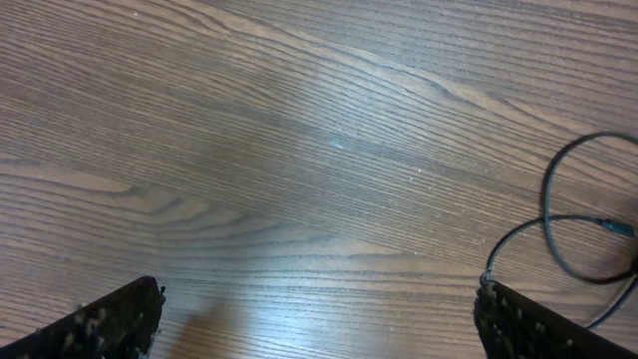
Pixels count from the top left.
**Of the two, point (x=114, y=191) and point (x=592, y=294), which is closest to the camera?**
point (x=114, y=191)

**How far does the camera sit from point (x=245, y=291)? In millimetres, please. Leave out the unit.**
307

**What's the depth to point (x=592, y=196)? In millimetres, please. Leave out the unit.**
317

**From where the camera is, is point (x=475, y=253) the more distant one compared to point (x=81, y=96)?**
yes

